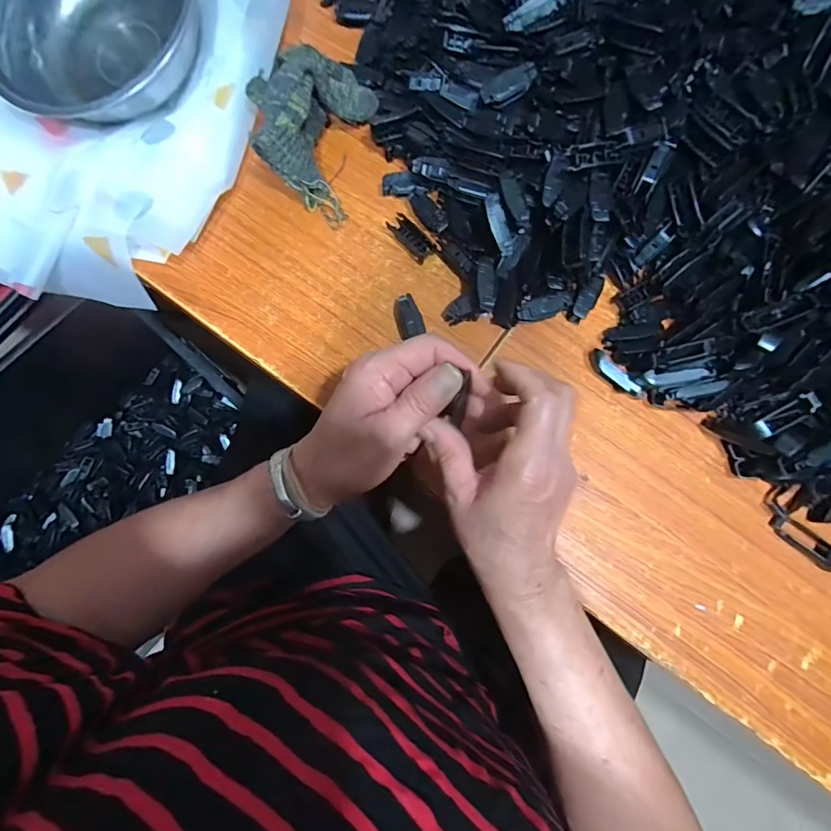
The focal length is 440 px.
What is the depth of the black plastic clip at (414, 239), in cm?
39.7
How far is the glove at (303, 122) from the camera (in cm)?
38.2
